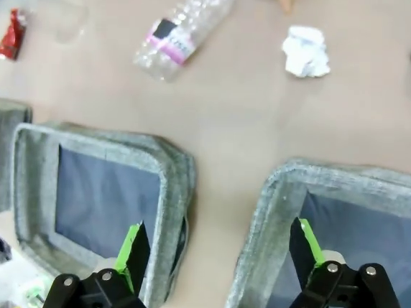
(1) Is the paper ball seen at (307, 51) in front of the spot at (221, 114), as seen from the camera?
Solution: Yes
(2) Is it the spot at (233, 41) or the spot at (3, 78) that's farther from the camera?
Solution: spot at (3, 78)
(3) How far away from the viewer does the spot at (223, 149) sit (m)?
Solution: 0.307
(4) So is the spot at (164, 240) further from the camera than 0.1 m, would you say?
Solution: Yes
(5) Could you estimate how far the spot at (266, 174) is from the camera (m)?
Solution: 0.290
(6) What's the distance from my viewpoint to the spot at (34, 64) (m)?
Solution: 0.442
